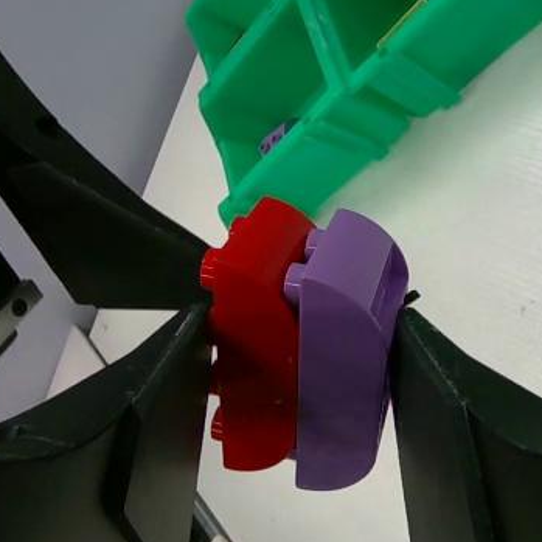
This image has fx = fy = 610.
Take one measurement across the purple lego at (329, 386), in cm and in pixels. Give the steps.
Actual size: about 6.9 cm
Edges: (313, 490), (357, 214)
Size in the image = sqrt((357 - 313)^2 + (490 - 214)^2) = 279 px
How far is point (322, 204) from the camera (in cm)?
49.0
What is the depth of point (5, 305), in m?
0.198
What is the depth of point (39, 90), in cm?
67.2
